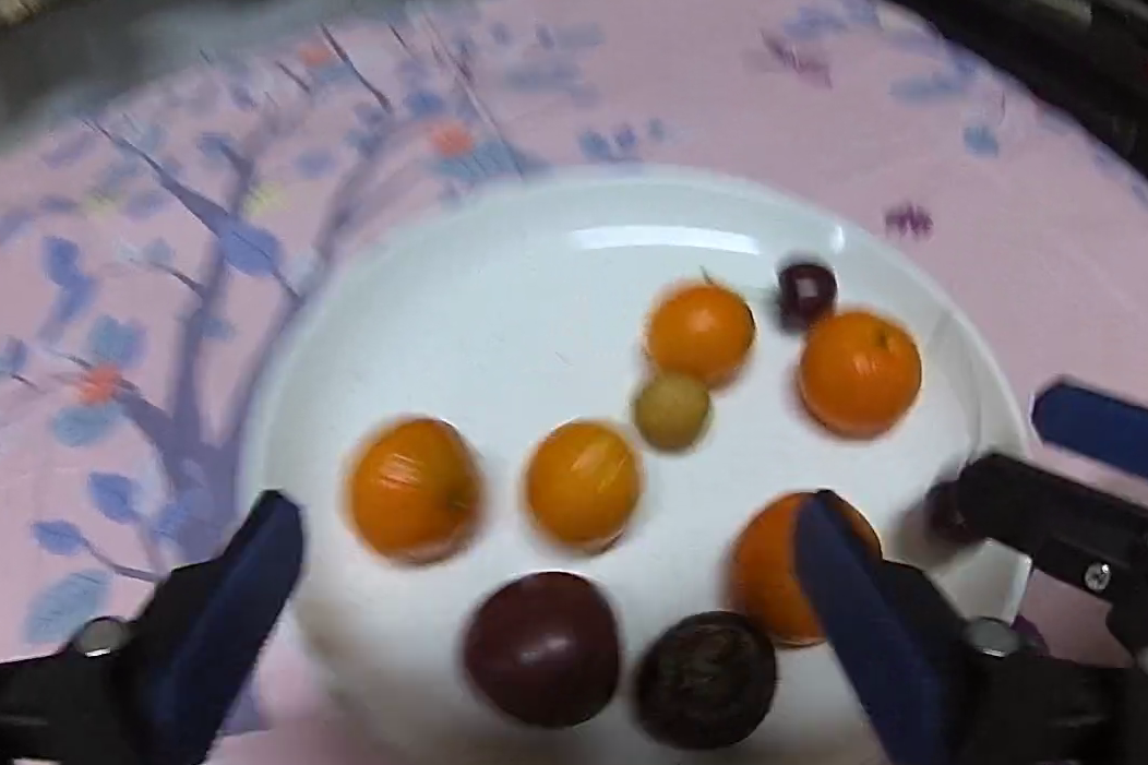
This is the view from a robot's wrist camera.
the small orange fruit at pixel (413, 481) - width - 3.7 cm
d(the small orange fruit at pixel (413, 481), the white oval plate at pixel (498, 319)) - 10.3 cm
